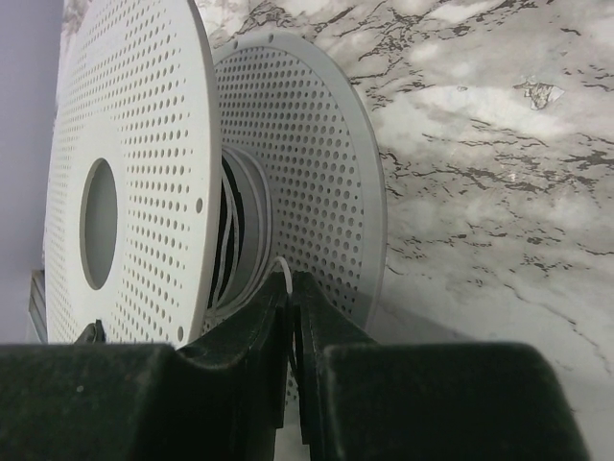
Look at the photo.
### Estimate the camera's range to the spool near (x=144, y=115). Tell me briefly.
It's about 4.7 inches away.

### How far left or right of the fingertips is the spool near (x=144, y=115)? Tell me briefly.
Around 1.8 inches to the left.

